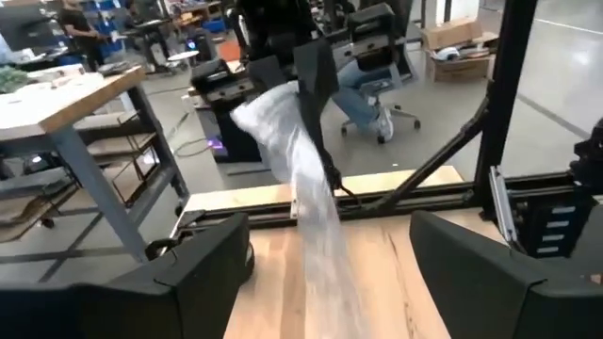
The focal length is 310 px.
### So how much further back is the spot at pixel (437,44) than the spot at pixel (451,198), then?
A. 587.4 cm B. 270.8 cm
B

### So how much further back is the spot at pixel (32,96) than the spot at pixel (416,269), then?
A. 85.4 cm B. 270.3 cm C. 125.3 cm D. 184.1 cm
A

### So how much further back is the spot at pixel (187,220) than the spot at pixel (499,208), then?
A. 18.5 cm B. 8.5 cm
A

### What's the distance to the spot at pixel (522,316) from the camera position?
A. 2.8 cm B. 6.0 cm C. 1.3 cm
B

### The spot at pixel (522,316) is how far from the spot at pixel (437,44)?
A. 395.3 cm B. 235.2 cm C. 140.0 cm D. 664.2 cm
A

